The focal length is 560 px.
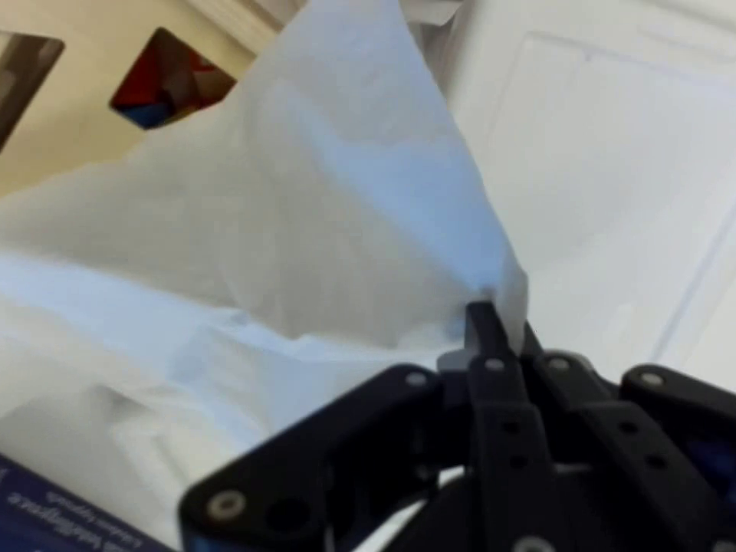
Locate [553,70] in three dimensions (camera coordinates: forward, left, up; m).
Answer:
(0.244, -0.082, 0.090)

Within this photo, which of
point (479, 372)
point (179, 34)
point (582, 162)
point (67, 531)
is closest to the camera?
point (479, 372)

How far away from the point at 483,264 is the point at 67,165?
0.153 meters

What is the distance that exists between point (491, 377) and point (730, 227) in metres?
0.259

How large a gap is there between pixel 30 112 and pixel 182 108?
11.2cm

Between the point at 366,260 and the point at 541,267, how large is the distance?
159mm

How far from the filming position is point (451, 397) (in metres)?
0.124

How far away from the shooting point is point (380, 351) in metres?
0.167

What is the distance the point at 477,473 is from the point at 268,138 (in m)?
0.121

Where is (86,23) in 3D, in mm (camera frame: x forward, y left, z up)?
(187, 91, 82)

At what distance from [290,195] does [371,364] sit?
5.7cm

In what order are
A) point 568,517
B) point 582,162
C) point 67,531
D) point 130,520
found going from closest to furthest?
point 568,517 < point 582,162 < point 67,531 < point 130,520

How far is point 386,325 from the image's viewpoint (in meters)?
0.167

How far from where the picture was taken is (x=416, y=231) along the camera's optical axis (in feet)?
0.536

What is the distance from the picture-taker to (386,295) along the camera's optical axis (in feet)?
0.546

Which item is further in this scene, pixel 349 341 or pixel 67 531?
pixel 67 531

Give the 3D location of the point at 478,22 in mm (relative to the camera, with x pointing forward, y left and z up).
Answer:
(228, -45, 103)

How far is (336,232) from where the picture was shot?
169 millimetres

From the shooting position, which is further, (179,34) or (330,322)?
(179,34)

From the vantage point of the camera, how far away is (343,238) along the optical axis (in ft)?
0.553

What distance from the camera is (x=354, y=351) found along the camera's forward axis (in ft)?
0.552

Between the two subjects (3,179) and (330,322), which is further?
(3,179)

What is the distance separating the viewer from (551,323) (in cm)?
31.8
